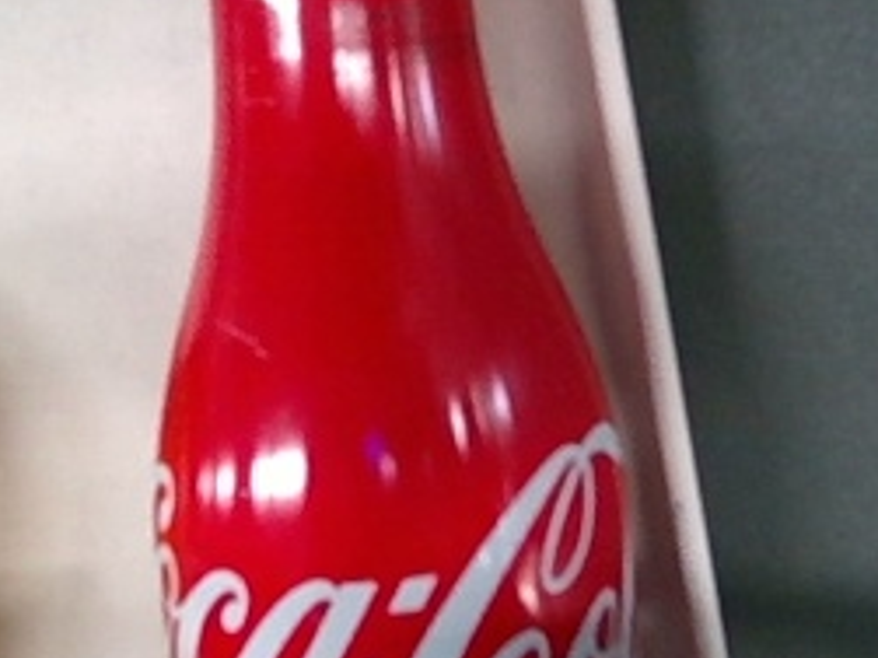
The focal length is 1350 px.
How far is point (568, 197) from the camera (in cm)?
16.6
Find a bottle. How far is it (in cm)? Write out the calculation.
Location: (393, 540)
Endpoints: (163, 422), (604, 399)
Size in pixels = sqrt((604 - 163)^2 + (422 - 399)^2) = 442 px
Real size: about 4.5 cm
Distance from the camera = focal length * real size / size in pixels = 1350 * 4.5 / 442 = 13.7 cm
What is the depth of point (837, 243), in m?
0.160
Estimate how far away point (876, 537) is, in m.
0.163
